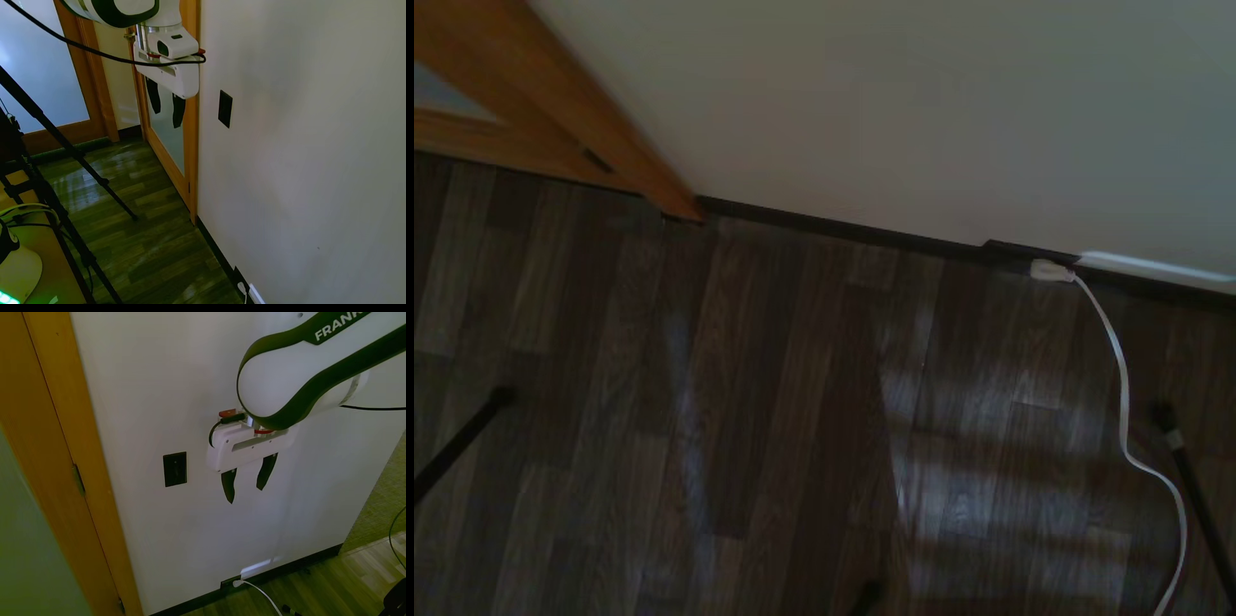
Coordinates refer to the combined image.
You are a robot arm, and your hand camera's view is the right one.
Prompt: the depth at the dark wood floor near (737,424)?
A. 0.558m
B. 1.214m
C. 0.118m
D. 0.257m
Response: B

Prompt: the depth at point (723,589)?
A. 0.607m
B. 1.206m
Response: B

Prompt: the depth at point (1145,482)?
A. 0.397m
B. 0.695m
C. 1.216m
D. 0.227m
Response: C

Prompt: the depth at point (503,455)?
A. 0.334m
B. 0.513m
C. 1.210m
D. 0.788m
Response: C

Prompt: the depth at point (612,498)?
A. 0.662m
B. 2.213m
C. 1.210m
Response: C

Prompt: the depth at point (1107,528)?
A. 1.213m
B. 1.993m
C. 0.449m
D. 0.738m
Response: A

